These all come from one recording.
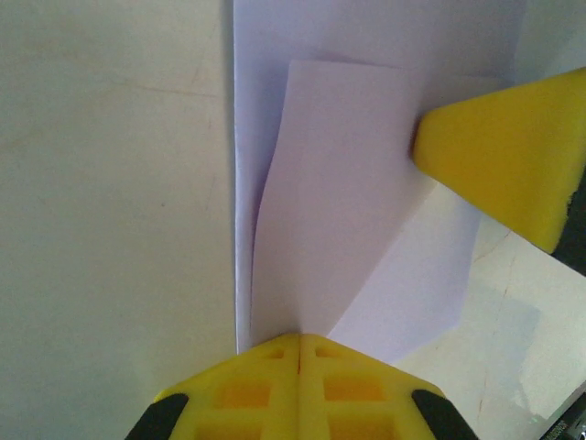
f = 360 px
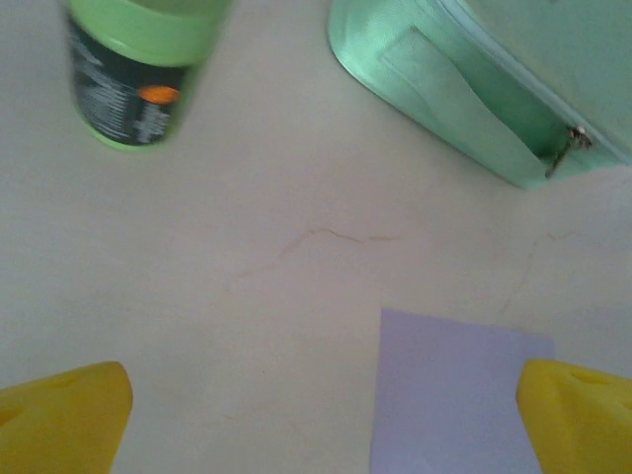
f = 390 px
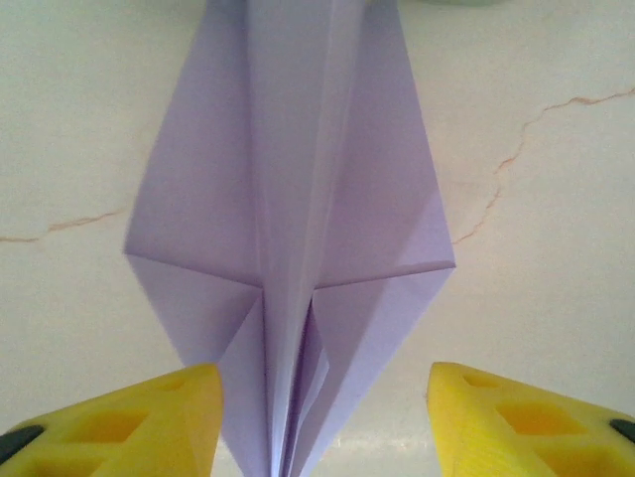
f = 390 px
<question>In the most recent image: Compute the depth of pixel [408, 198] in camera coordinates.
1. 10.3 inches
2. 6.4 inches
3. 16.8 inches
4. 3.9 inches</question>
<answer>2.</answer>
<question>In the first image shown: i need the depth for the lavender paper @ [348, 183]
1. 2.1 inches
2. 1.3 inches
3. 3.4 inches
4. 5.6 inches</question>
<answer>3.</answer>
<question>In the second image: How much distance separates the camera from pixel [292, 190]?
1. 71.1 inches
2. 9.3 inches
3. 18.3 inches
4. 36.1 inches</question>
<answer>2.</answer>
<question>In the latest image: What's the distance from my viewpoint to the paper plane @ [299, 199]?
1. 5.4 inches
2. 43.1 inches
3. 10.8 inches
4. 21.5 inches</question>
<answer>1.</answer>
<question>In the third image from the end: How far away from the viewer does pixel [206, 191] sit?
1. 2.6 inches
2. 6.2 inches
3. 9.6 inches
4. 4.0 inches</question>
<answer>1.</answer>
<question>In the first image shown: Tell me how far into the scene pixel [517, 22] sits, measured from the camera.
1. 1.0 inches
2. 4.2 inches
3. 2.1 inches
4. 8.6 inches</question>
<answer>2.</answer>
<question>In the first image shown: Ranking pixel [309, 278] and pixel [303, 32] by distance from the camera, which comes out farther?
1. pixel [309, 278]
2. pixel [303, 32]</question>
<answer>1.</answer>
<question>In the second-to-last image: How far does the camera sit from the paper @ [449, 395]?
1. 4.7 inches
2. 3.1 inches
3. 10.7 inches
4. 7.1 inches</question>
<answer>3.</answer>
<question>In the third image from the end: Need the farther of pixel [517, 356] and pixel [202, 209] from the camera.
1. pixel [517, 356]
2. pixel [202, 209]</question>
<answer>1.</answer>
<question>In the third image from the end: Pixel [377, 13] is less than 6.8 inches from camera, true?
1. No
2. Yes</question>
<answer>2.</answer>
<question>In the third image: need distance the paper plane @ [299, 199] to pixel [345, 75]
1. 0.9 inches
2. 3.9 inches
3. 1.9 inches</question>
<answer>3.</answer>
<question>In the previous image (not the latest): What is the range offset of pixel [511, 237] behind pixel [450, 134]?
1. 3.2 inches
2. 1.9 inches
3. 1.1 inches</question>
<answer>2.</answer>
